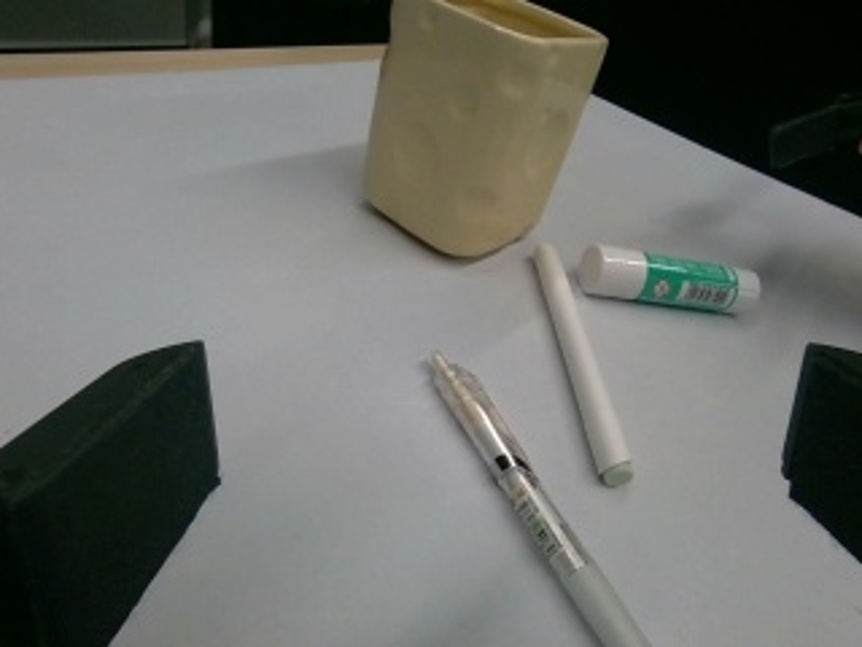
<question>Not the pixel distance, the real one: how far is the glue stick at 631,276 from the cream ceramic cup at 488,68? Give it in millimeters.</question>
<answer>My estimate is 125 millimeters.</answer>
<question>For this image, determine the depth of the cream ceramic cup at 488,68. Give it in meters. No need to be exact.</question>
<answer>0.24 meters.</answer>
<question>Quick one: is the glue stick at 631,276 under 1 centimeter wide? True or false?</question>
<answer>False.</answer>
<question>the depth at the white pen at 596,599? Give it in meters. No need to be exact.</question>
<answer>Close to 0.16 meters.</answer>
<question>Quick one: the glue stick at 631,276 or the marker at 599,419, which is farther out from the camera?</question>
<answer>The glue stick is more distant.</answer>
